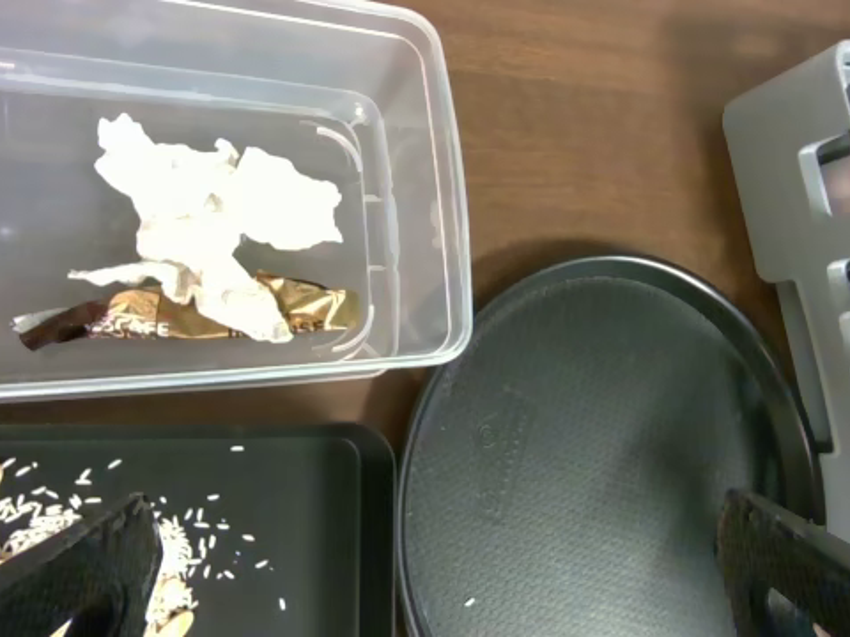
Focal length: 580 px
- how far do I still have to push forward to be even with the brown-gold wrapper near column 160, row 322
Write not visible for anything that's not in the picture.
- 193 millimetres.
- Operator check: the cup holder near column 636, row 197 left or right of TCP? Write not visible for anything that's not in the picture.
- not visible
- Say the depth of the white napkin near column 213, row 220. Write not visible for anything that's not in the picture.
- 313 millimetres.
